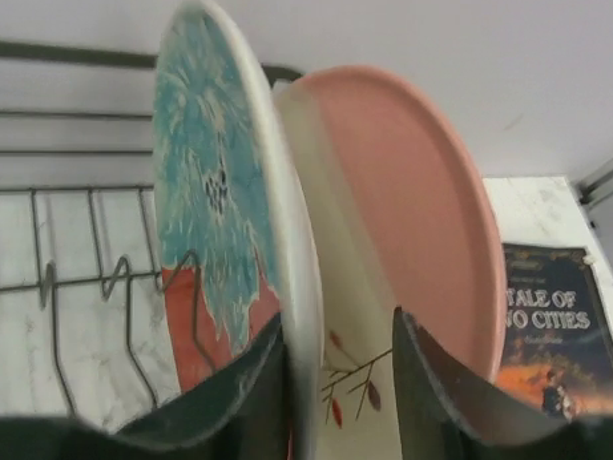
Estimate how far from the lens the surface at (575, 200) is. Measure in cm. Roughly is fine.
55
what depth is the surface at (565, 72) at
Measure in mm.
377
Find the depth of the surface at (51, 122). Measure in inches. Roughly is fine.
11
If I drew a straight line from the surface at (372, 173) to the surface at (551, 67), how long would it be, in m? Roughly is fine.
0.23
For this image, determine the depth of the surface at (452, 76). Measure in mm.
349
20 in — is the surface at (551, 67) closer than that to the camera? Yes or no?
yes
